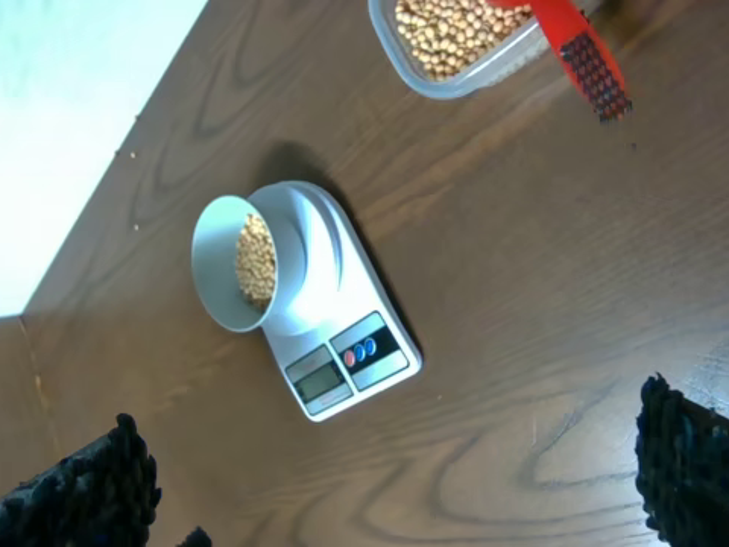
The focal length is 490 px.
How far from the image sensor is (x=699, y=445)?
0.237 feet

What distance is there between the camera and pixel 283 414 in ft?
1.782

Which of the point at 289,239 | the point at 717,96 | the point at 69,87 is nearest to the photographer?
the point at 717,96

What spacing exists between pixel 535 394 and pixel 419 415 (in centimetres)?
10.9

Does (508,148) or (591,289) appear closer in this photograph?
(591,289)

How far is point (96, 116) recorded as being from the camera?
630 millimetres

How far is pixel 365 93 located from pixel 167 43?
29.3 cm

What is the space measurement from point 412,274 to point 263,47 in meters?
0.284

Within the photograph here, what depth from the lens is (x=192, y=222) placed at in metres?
0.611

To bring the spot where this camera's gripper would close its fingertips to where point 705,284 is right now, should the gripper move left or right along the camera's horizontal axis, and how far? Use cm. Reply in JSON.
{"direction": "right", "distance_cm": 20.3}

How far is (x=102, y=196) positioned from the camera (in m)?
0.751

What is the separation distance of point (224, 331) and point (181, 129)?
25.1 cm

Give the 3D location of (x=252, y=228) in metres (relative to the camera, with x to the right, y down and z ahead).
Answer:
(-0.104, -0.042, 0.467)

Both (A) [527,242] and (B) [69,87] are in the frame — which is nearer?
(A) [527,242]

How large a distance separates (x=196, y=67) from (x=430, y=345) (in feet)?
1.381

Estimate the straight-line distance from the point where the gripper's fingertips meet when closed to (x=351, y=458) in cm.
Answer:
42.0

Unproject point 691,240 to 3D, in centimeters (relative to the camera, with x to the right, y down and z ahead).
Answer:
(19.8, -2.0, 29.1)

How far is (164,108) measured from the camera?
2.040 ft

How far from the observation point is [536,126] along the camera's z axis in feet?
1.120

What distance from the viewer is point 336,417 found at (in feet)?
1.618

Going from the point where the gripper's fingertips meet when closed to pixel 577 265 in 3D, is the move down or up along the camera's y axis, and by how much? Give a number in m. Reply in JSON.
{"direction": "up", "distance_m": 0.040}

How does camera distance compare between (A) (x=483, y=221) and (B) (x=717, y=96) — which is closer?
(B) (x=717, y=96)

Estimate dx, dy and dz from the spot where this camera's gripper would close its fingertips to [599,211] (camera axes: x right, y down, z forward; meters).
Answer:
(0.154, -0.075, 0.228)

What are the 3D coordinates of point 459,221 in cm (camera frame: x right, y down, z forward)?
(7.5, -4.1, 38.7)

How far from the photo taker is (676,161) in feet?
0.958

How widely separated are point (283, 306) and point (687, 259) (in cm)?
30.3

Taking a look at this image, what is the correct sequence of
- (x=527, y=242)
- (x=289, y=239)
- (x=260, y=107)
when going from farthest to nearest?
(x=260, y=107) > (x=289, y=239) > (x=527, y=242)
